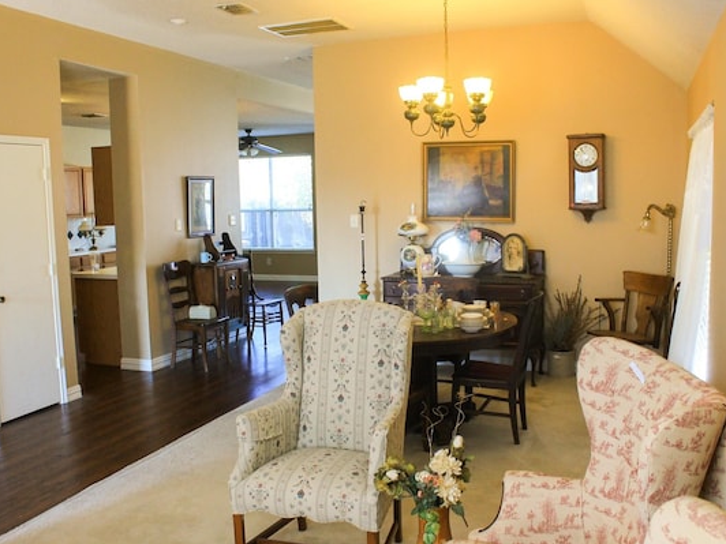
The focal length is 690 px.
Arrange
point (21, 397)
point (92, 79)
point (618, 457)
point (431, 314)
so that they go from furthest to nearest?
point (92, 79) > point (21, 397) > point (431, 314) > point (618, 457)

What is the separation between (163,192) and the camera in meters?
6.41

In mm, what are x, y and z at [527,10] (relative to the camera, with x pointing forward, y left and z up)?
(5141, -1224, 1950)

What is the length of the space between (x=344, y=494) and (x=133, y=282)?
4.27 m

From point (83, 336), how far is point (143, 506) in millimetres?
3624

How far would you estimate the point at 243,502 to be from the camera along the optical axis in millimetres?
2713

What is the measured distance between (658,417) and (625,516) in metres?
0.35

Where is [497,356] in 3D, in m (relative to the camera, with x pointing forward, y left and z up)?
(6.05, -1.18, -0.74)

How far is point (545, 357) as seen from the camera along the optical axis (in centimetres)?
581

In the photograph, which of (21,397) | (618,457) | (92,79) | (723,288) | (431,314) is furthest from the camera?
(92,79)

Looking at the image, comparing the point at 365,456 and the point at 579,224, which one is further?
the point at 579,224

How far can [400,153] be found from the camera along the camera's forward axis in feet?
20.1

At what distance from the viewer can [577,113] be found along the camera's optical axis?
5.59 metres

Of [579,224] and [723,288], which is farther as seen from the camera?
[579,224]

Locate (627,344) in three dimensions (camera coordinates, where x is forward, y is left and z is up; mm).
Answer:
(2224, -849, -233)

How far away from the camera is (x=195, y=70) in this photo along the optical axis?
6.77 m

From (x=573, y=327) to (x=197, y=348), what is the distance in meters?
3.44

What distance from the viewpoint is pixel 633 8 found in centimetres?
388

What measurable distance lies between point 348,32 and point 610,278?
296cm

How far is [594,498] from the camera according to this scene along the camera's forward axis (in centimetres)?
212

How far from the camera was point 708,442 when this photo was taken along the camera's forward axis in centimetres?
169

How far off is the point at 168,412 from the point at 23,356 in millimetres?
1100

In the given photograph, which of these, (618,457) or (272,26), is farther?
(272,26)
